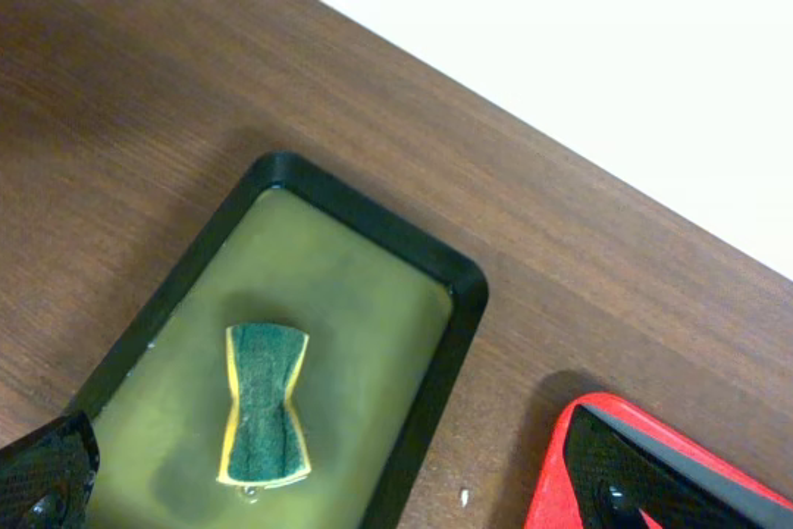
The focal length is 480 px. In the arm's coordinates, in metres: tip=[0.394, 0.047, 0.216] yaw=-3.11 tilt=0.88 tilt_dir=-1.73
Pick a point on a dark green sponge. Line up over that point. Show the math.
Dark green sponge: pixel (266, 462)
Where the gripper would land: (252, 456)
Error right in the picture ≈ 0.008 m
Error up in the picture ≈ -0.003 m
Picture right, in the arm's axes = (cos(yaw), sin(yaw)) = (cos(-3.11), sin(-3.11)) = (-1.000, -0.032)
Picture up, in the arm's axes = (-sin(yaw), cos(yaw)) = (0.032, -1.000)
Move = error right · picture right + error up · picture up = 0.008 · (-1.000, -0.032) + (-0.003) · (0.032, -1.000) = (-0.008, 0.003) m
Target = tip + move = (0.394, 0.047) + (-0.008, 0.003) = (0.386, 0.050) m
Distance to move = √((-0.008)² + 0.003²) = 0.009 m
Lined up to begin with (within 0.02 m)? 0.009 < 0.02, so yes
